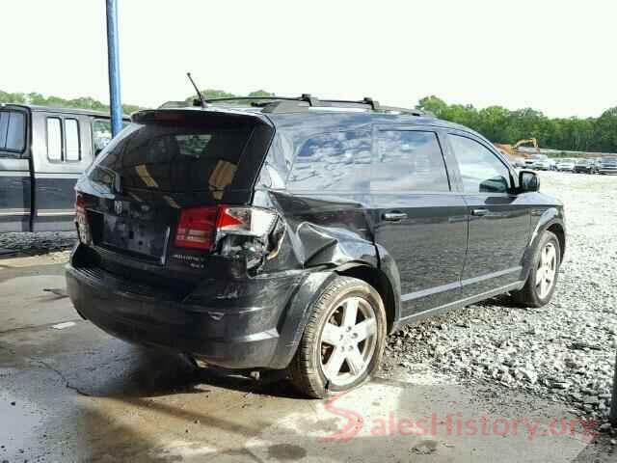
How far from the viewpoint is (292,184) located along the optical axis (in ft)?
11.3

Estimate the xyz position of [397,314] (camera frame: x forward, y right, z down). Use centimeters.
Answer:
(415, 61, 57)

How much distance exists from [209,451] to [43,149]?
5.97 metres

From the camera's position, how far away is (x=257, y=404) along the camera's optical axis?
366cm

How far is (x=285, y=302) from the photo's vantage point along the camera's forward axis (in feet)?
11.0

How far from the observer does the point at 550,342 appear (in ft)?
15.7

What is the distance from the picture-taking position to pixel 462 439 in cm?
328

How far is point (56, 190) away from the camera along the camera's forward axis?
26.0 feet

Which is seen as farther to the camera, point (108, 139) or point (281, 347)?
point (108, 139)

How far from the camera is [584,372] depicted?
4.15 meters

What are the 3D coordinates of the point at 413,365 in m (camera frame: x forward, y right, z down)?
(4.34, 0.74, 0.95)

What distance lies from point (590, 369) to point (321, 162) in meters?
2.37

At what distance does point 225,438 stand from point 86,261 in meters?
1.48

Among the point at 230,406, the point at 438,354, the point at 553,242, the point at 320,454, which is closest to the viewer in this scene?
the point at 320,454

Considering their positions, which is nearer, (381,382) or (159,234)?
(159,234)

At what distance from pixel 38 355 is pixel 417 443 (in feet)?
9.26

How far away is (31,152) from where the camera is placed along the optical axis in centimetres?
770

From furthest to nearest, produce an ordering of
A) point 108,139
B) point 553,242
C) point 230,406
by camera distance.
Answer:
point 108,139
point 553,242
point 230,406

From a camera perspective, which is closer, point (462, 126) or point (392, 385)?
point (392, 385)

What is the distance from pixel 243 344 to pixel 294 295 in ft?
1.32

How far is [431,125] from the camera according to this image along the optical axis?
4.59 m

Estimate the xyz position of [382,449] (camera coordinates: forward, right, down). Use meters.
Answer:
(3.15, 0.38, 1.12)

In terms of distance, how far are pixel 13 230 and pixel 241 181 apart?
562cm
